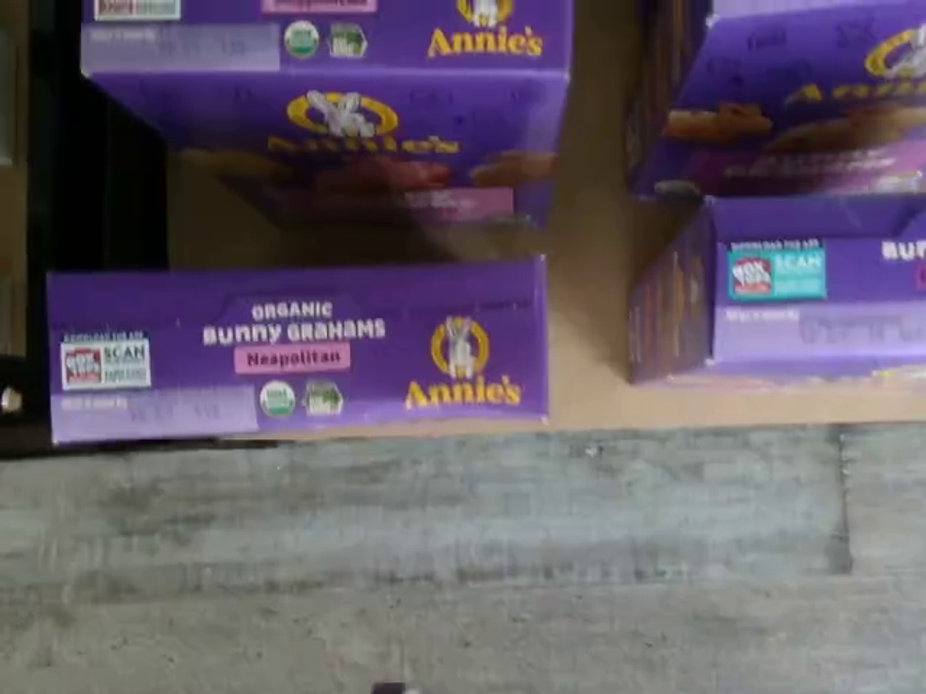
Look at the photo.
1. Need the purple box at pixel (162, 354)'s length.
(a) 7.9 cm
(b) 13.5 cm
b
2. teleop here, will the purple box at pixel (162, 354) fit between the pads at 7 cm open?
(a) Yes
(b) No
a
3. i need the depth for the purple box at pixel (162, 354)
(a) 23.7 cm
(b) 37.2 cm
a
